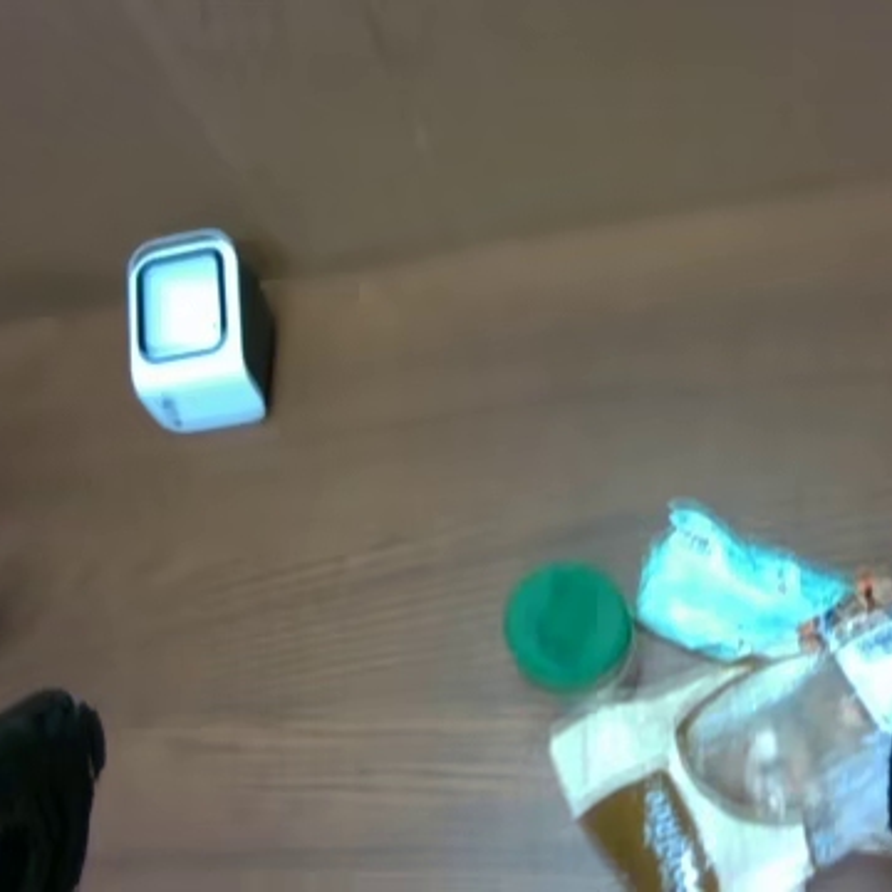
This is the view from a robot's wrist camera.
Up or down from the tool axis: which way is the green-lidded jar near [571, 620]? down
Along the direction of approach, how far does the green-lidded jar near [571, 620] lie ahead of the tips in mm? approx. 266 mm
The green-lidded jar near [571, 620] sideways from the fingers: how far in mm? 29 mm right
